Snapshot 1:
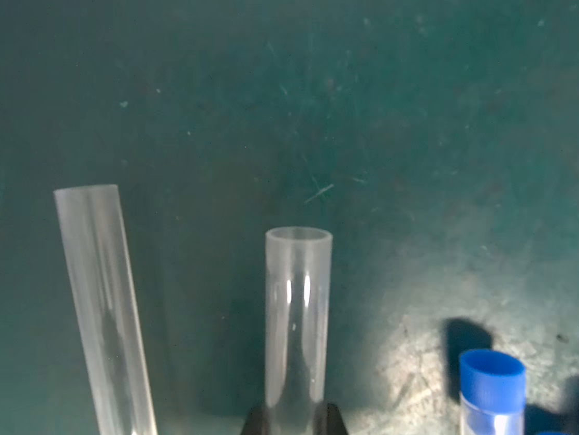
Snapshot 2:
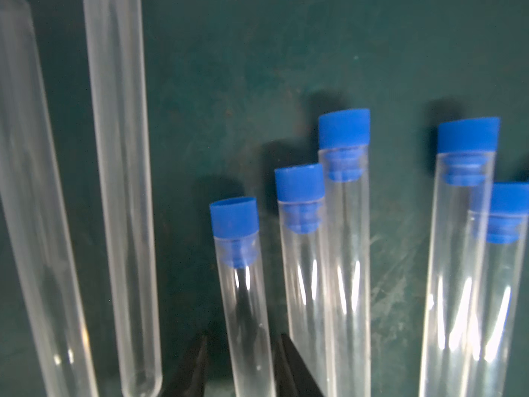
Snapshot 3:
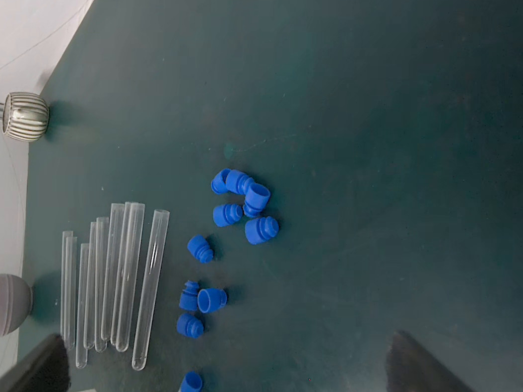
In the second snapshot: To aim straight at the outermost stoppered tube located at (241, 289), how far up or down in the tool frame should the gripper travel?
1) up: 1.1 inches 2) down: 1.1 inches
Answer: 1
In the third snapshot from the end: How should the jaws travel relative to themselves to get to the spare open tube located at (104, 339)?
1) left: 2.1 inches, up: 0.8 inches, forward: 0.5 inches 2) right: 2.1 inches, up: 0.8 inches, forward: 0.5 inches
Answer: 1
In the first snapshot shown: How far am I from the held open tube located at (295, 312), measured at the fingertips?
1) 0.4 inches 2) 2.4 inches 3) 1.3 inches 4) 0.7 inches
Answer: 3
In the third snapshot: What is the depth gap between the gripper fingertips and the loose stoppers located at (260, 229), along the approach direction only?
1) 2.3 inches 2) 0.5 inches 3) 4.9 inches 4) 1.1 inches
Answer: 3
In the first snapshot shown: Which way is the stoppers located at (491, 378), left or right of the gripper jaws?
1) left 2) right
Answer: 2
